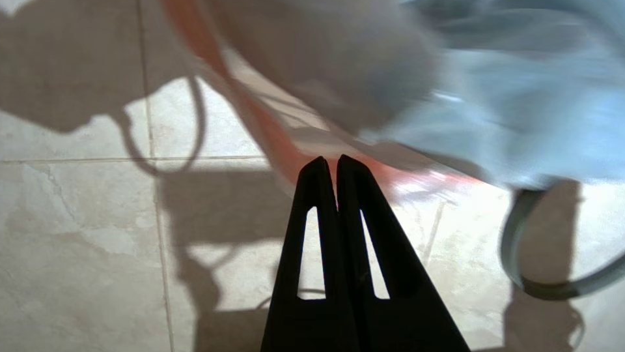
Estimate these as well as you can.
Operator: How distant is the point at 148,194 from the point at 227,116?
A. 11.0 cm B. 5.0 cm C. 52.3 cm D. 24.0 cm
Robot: A.
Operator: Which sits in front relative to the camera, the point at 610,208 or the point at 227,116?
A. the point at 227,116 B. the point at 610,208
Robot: A.
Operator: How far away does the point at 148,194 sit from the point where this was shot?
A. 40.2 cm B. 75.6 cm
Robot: A.
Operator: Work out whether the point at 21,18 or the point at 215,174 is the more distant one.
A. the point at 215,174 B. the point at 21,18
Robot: A.
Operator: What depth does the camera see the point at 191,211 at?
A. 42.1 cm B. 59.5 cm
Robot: A.
